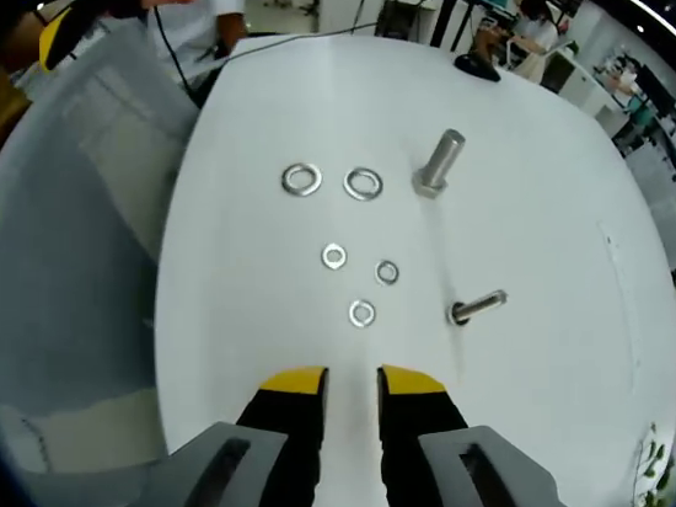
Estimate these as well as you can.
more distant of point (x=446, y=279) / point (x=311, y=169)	point (x=311, y=169)
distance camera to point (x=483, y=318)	18 centimeters
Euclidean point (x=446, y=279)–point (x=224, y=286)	17 centimeters
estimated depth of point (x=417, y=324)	18 centimeters
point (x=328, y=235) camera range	20 centimeters
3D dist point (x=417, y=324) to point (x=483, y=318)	6 centimeters
